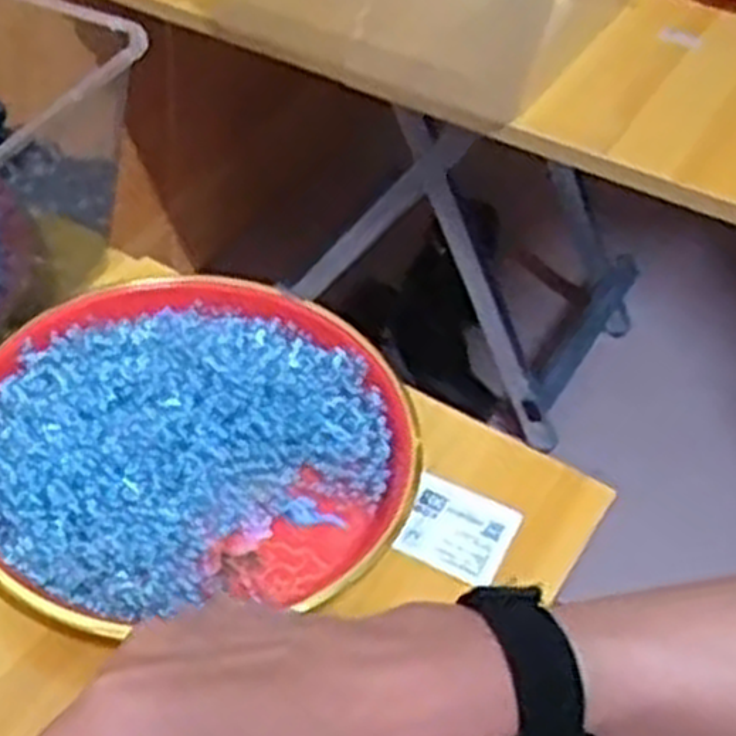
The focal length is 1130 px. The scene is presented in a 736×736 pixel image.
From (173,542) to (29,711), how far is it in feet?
0.30

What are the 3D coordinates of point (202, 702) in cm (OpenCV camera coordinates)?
(-5.3, 10.6, 35.8)

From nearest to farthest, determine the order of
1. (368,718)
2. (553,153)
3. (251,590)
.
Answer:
(368,718)
(251,590)
(553,153)

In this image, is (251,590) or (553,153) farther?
(553,153)

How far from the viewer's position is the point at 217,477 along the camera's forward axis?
0.52 meters

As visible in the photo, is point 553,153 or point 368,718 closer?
point 368,718

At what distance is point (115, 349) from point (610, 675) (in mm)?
287

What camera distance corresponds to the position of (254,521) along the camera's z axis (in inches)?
20.37

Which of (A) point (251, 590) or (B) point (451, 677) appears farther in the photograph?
(A) point (251, 590)

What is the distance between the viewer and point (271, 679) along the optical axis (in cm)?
36.1

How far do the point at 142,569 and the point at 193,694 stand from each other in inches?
5.16

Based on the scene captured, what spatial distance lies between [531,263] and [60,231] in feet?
2.61

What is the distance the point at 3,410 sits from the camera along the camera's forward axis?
1.673 feet

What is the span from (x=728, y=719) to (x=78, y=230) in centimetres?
41.4

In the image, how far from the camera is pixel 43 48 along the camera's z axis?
779 mm

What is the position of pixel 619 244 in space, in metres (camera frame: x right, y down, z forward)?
(0.266, -0.133, 1.238)

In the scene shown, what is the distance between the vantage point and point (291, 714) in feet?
1.16

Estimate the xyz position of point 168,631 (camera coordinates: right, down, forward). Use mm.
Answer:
(-67, 88, 375)

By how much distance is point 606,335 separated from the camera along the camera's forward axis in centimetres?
132.3

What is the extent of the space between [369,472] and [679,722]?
20.3cm

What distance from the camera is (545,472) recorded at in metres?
0.57

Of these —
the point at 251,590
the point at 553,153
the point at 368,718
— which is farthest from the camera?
the point at 553,153

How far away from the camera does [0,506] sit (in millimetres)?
482
